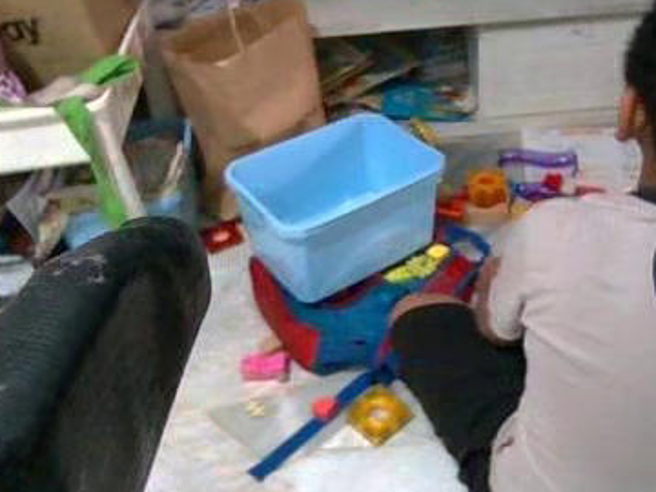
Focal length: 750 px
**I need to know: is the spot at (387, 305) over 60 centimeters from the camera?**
yep

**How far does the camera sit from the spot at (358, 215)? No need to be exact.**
111 centimeters

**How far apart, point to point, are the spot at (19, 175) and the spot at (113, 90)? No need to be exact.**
32 centimeters

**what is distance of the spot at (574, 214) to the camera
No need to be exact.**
66 centimeters

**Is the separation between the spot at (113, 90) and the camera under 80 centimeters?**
nope

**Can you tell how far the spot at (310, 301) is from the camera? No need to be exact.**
116 centimeters

